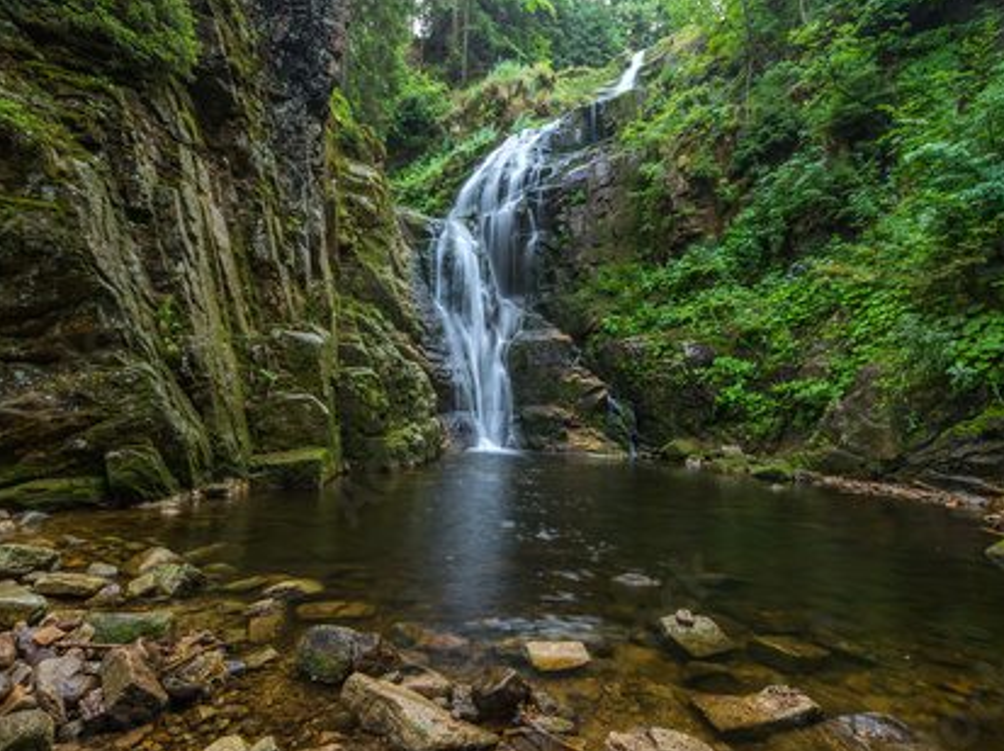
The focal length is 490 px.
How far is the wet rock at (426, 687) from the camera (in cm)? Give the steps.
Endpoints: (405, 676), (449, 696)
Real size ≈ 21.8 cm
Size in pixels = √((449 - 405)² + (696 - 676)²) = 48 px
Distance from the camera = focal length · real size / size in pixels = 490 · 21.8 / 48 = 222.5 cm
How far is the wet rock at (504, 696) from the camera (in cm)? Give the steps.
Endpoints: (470, 692), (532, 692)
Real size ≈ 26.9 cm
Size in pixels = 532 - 470 = 62 px
Distance from the camera = focal length · real size / size in pixels = 490 · 26.9 / 62 = 212.6 cm
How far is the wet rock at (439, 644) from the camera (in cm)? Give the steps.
Endpoints: (416, 640), (470, 645)
Real size ≈ 30.4 cm
Size in pixels = √((470 - 416)² + (645 - 640)²) = 54 px
Distance from the camera = focal length · real size / size in pixels = 490 · 30.4 / 54 = 275.9 cm
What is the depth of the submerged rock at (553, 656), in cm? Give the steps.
Endpoints: (525, 656), (590, 656)
Real size ≈ 35.0 cm
Size in pixels = 590 - 525 = 65 px
Distance from the camera = focal length · real size / size in pixels = 490 · 35.0 / 65 = 263.8 cm
